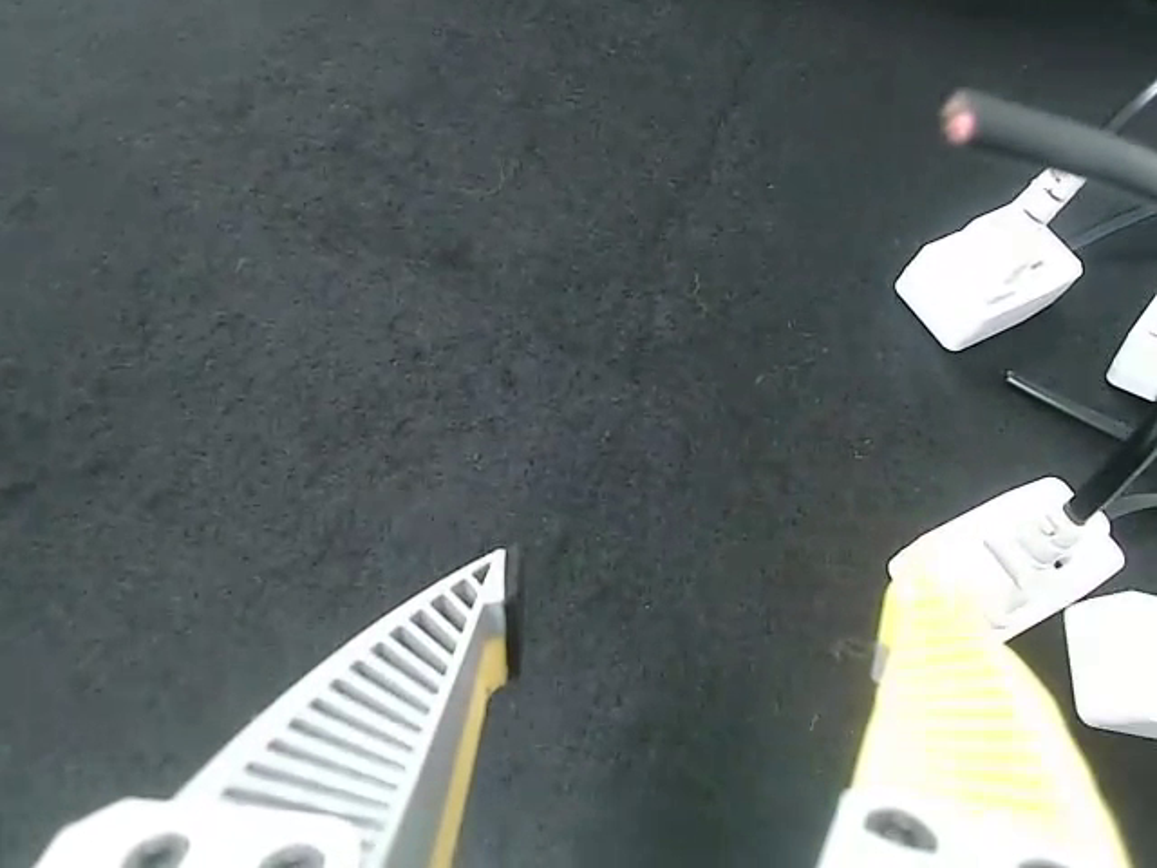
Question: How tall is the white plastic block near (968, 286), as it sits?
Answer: Approx. 1.3 inches

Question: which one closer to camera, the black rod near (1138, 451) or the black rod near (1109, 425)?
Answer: The black rod near (1138, 451)

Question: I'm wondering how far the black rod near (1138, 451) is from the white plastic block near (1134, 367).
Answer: Approx. 4.8 inches

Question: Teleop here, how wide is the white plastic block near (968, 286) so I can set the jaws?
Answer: Approx. 1.2 inches

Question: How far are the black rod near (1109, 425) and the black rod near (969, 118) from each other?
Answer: Approx. 8.2 inches

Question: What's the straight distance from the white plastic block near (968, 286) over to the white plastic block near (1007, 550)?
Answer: Approx. 3.7 inches

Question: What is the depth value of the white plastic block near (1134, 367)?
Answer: Approx. 9.6 inches

